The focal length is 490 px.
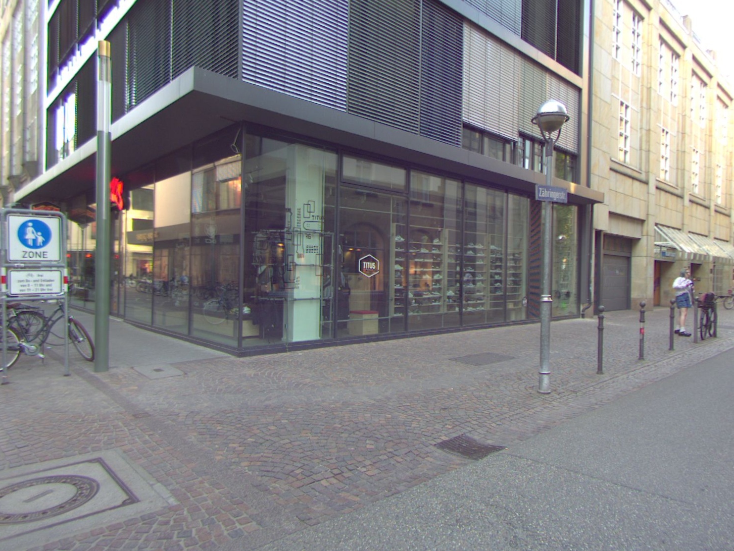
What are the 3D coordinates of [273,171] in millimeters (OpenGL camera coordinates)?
(-1986, 2118, -10355)

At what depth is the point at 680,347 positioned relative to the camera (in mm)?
10282

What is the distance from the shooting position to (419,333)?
35.7 ft

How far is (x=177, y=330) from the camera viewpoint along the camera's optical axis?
9.89 m

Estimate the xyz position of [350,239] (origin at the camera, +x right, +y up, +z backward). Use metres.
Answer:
(-0.65, 1.38, -19.43)

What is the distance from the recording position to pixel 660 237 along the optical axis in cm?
2402

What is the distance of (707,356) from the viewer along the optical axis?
9.26 metres

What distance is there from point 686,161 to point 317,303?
2605 cm

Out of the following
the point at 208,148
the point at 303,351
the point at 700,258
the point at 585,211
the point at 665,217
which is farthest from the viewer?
the point at 700,258

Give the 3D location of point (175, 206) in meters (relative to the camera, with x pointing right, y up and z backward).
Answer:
(-14.66, 5.09, -37.26)

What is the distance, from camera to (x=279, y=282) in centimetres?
905

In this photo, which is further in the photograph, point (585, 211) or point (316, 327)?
point (585, 211)

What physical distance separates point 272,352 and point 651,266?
24161mm

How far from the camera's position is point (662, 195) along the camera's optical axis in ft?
77.1

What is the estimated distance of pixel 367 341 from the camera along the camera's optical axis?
32.1ft

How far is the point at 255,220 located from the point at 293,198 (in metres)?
12.9

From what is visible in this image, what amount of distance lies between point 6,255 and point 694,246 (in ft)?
89.2

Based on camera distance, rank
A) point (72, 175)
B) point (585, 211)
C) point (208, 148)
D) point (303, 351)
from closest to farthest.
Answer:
point (303, 351) < point (208, 148) < point (72, 175) < point (585, 211)

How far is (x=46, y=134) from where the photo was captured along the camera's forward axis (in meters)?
19.4

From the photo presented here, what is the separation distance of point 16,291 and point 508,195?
12201 mm

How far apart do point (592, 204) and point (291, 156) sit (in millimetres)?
12870

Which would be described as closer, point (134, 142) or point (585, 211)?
point (134, 142)

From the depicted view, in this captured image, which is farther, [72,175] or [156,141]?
[72,175]
